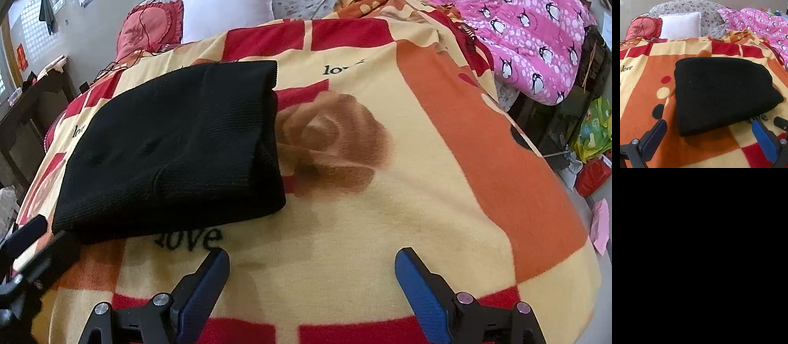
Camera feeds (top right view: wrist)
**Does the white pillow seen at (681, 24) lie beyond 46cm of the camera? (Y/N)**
Y

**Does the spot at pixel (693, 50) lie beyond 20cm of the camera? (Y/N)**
Y

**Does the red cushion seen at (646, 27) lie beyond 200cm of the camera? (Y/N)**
N

